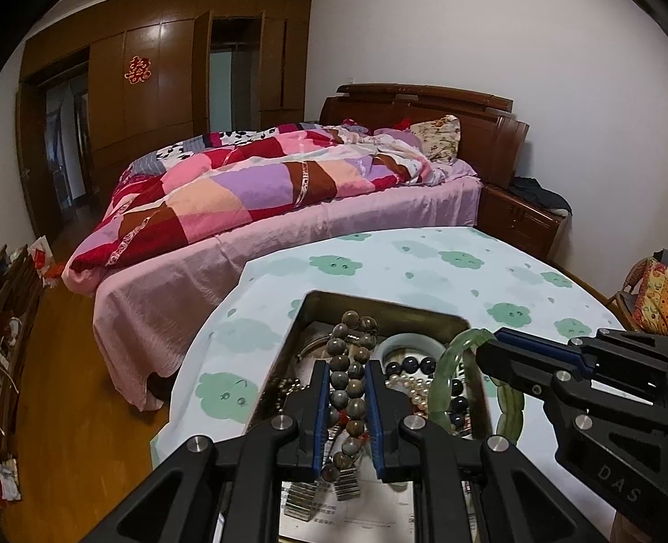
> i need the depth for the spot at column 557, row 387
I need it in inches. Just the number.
2.9
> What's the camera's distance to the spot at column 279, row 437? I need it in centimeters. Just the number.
6.7
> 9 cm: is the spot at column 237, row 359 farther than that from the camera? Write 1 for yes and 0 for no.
1
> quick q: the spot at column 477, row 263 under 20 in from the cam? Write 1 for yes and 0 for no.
1
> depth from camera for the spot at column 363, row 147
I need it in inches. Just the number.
53.3
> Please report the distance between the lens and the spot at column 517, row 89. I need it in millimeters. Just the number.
1240
